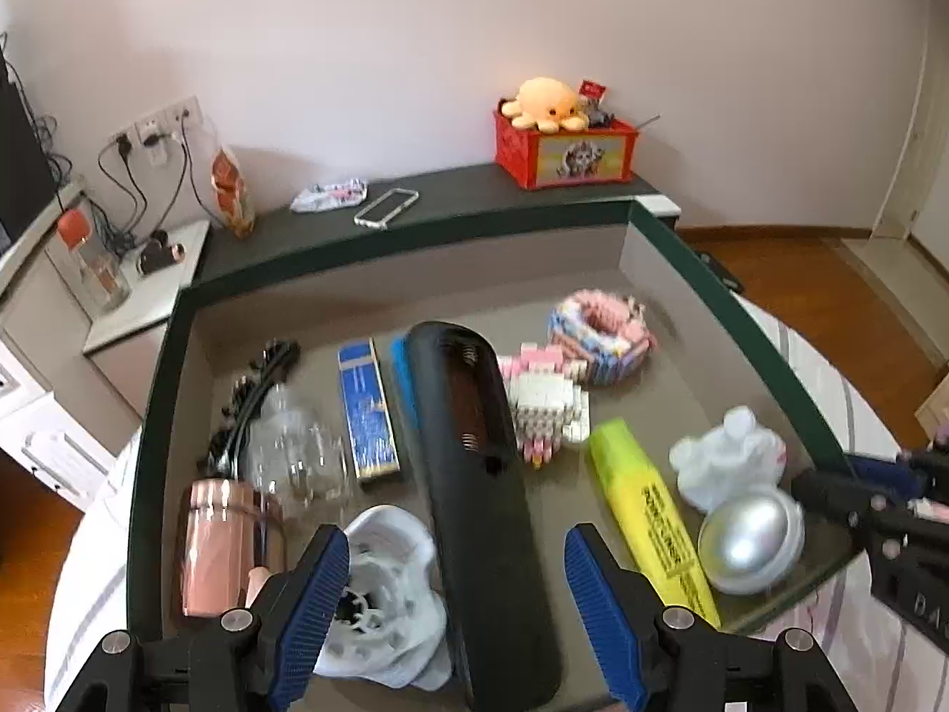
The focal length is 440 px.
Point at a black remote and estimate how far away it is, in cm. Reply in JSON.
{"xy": [485, 521], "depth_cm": 13.8}
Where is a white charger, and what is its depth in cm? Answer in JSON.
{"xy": [385, 592], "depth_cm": 12.8}
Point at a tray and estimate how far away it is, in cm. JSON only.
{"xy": [735, 307], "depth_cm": 17.7}
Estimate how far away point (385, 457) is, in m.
0.183
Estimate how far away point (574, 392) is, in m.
0.185
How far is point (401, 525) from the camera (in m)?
0.139
